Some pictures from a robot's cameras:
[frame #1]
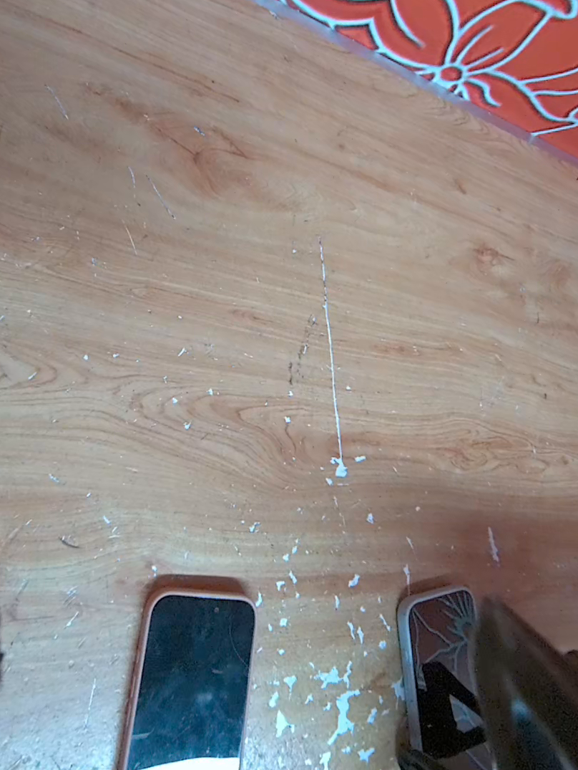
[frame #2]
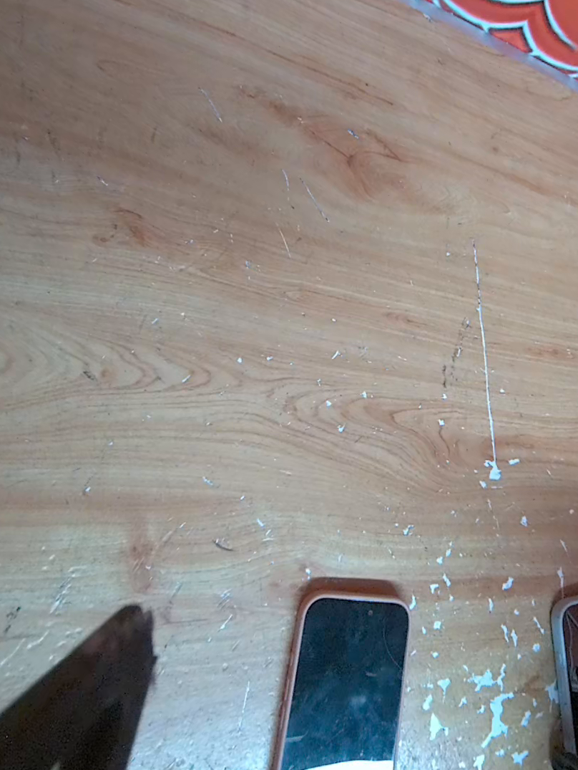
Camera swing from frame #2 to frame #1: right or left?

Right.

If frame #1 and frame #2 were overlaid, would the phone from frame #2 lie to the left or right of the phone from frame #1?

Right.

